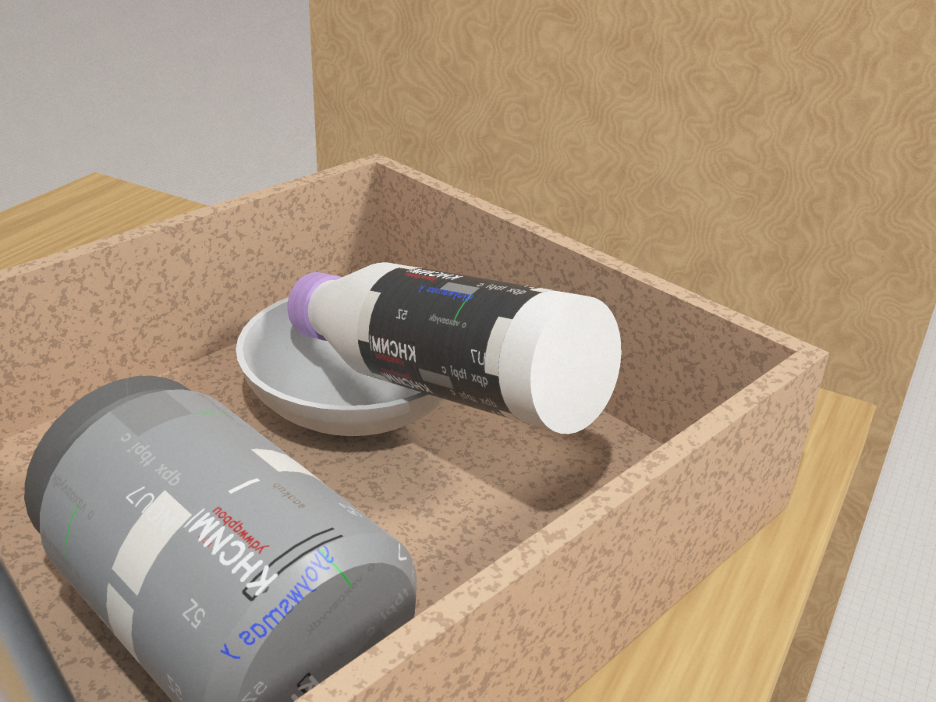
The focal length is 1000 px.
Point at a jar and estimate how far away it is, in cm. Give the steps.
Position in the image: (210, 545)
Endpoints: (109, 627), (297, 463)
Apparent size = sqrt((297 - 109)**2 + (627 - 463)**2) = 249 px
Actual size ~ 7.2 cm
Depth = focal length * actual size / apparent size = 1000 * 7.2 / 249 = 28.9 cm
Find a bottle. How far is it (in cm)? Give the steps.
Position in the image: (469, 340)
Endpoints: (436, 396), (470, 276)
Apparent size = sqrt((470 - 436)**2 + (396 - 276)**2) = 125 px
Actual size ~ 4.8 cm
Depth = focal length * actual size / apparent size = 1000 * 4.8 / 125 = 38.4 cm
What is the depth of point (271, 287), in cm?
50.2
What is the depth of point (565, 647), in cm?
31.3
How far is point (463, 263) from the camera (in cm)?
49.6
